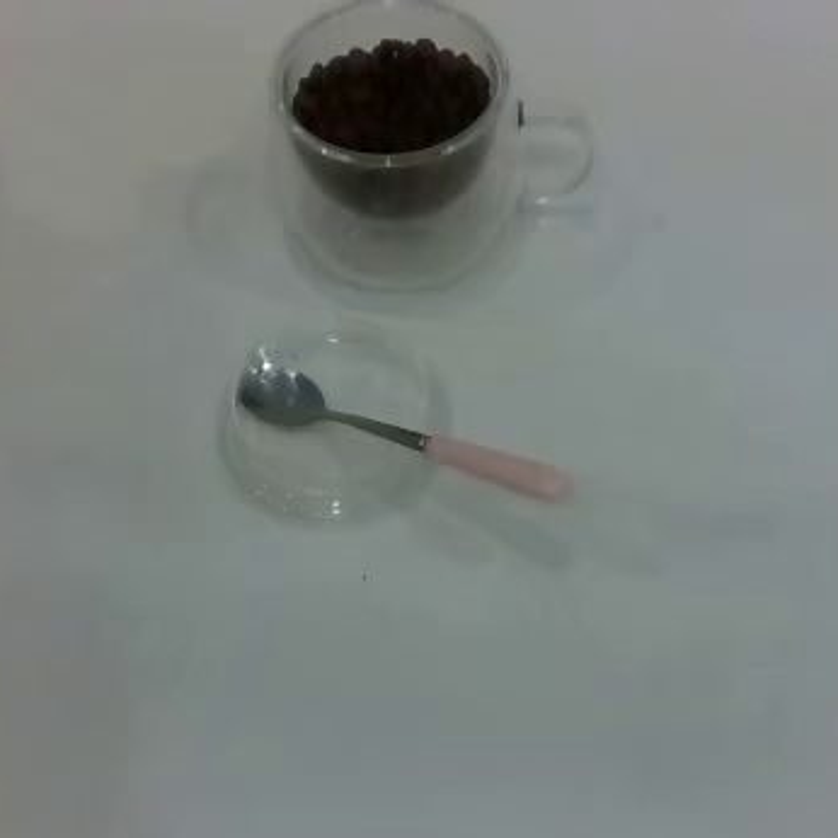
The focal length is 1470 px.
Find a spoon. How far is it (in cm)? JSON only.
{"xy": [279, 398], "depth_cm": 56.1}
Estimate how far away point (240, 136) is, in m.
0.63
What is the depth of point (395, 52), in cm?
56.4
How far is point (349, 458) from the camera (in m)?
0.55
